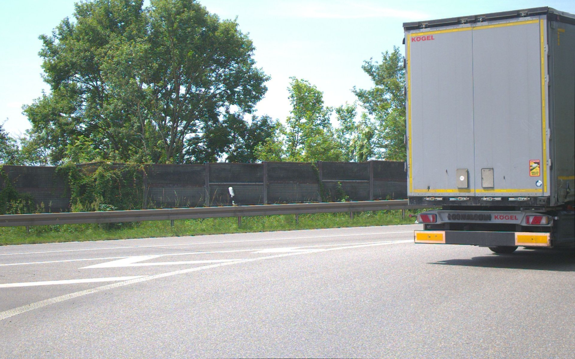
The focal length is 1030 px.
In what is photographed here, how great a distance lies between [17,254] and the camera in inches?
857

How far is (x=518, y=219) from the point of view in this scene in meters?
15.7

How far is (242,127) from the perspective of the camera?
4292cm

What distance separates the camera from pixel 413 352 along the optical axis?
8.56 metres

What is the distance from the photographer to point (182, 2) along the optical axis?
4055cm

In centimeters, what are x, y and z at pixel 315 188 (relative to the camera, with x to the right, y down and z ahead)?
(95, 40, 3260)

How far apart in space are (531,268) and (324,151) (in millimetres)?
18056

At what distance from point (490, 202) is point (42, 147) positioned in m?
27.2

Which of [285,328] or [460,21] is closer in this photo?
[285,328]

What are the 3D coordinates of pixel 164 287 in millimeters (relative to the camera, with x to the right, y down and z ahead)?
(-1630, 1493, 13850)

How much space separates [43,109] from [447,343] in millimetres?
33600

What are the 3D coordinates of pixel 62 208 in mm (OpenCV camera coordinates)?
(-6177, 884, 28358)

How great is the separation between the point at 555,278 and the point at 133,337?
7.54 metres

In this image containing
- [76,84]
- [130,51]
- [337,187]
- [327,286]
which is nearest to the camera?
[327,286]

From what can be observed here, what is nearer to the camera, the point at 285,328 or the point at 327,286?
the point at 285,328

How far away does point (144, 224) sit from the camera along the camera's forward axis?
2867 centimetres

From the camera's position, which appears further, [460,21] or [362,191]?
[362,191]

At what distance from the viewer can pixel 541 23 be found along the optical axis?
1515cm

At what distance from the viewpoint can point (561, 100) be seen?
600 inches

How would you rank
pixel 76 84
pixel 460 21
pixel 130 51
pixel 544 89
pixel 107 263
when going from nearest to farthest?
pixel 544 89 → pixel 460 21 → pixel 107 263 → pixel 130 51 → pixel 76 84

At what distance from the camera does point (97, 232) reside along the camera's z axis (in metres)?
27.5

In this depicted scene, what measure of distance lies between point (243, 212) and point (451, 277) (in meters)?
15.0

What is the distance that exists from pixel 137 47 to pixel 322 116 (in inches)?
311
